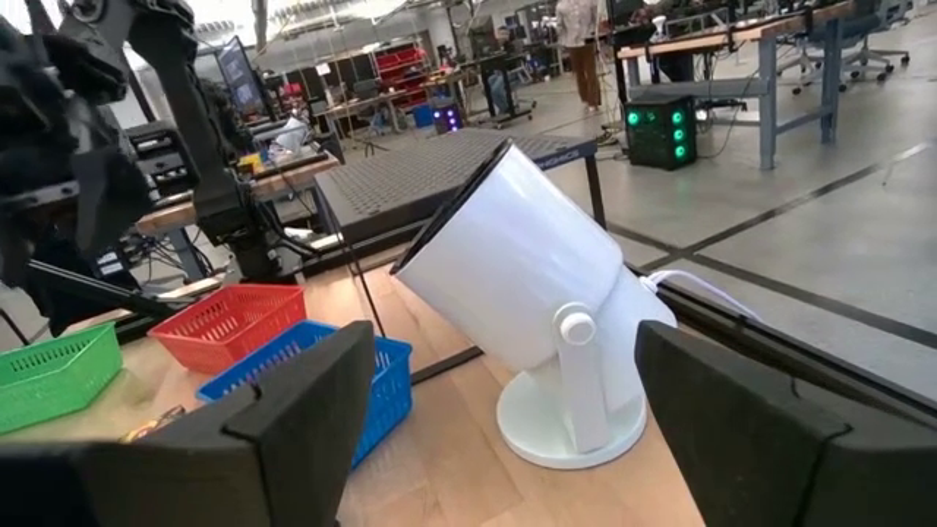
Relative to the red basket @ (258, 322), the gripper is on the right.
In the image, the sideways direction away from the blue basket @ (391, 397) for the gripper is right.
